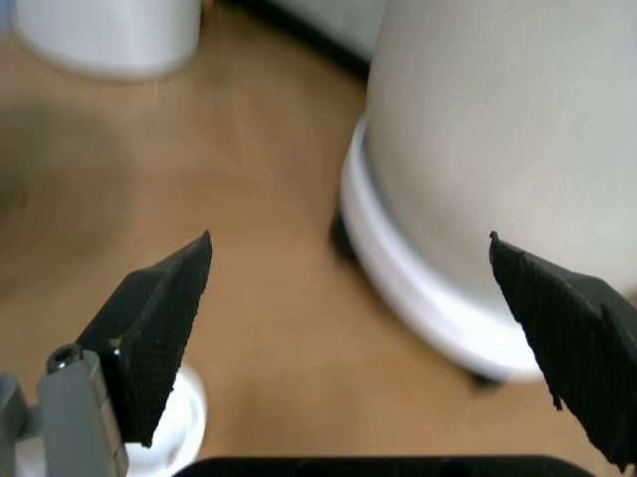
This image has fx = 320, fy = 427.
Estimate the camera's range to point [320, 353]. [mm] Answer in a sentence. In camera coordinates, point [320, 353] has a depth of 404 mm.
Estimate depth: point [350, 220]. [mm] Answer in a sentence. The camera is separated from point [350, 220] by 443 mm.
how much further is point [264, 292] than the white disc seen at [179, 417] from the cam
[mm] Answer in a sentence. The range offset of point [264, 292] beyond the white disc seen at [179, 417] is 112 mm.
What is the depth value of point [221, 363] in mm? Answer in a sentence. Point [221, 363] has a depth from the camera of 368 mm.
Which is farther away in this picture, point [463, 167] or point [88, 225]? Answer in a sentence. Comparing how far point [463, 167] and point [88, 225] are from the camera, the farther is point [88, 225].
